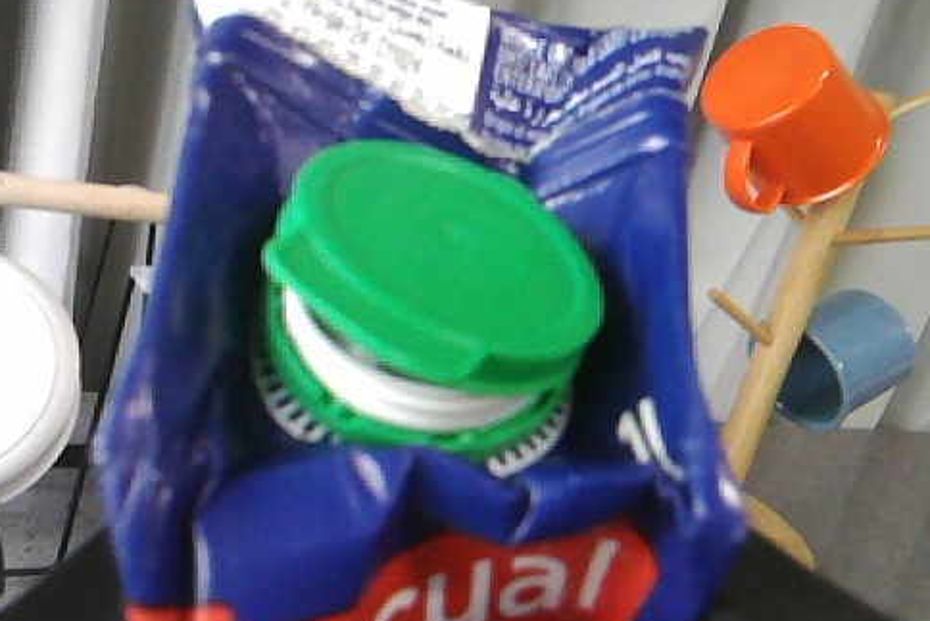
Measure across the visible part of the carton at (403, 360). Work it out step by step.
True size: about 4.3 cm
Endpoints: (129, 360), (694, 360)
Apparent size = 694 - 129 = 565 px
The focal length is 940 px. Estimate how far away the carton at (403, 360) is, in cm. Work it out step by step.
Depth = focal length * true size / apparent size = 940 * 4.3 / 565 = 7.2 cm
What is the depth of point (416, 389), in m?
0.072
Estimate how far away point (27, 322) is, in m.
0.313
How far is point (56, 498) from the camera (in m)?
0.457
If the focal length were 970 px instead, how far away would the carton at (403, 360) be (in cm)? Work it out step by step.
Depth = focal length * true size / apparent size = 970 * 4.3 / 565 = 7.4 cm
